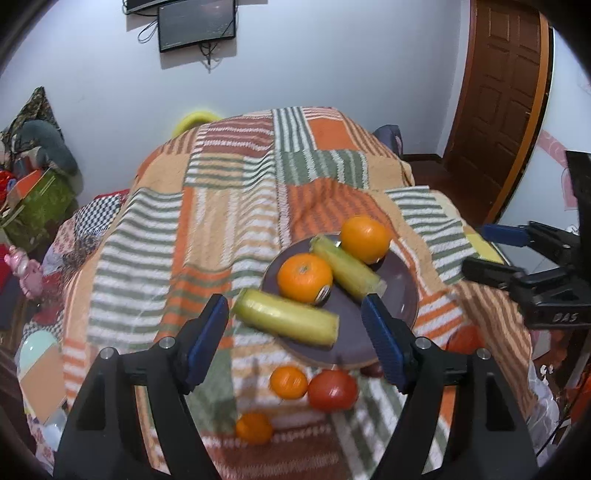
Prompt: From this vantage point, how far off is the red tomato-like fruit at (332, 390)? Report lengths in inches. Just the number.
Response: 6.3

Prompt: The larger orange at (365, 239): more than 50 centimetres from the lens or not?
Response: No.

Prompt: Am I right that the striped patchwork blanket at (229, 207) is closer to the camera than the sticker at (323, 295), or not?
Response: No.

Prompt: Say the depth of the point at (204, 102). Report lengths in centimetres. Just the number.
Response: 102.0

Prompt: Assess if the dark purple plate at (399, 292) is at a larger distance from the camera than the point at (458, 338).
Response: Yes.

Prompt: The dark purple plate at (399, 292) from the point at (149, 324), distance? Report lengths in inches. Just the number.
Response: 12.8

